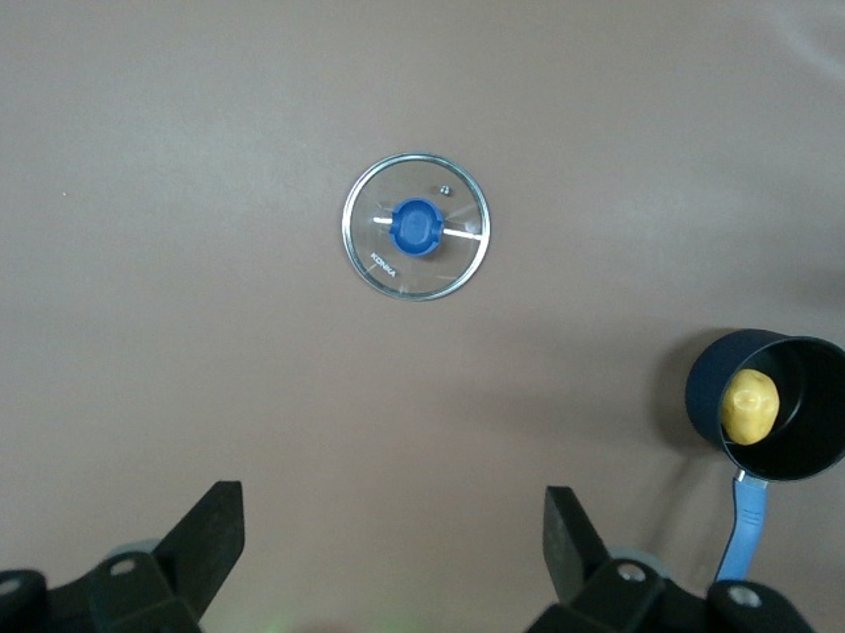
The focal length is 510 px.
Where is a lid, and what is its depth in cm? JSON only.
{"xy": [416, 227], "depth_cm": 55.0}
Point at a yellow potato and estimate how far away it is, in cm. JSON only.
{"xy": [747, 405], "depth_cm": 60.3}
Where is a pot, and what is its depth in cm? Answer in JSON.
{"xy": [799, 455], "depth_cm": 61.1}
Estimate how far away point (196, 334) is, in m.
0.615
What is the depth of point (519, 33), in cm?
57.7
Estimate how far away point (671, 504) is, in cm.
66.7
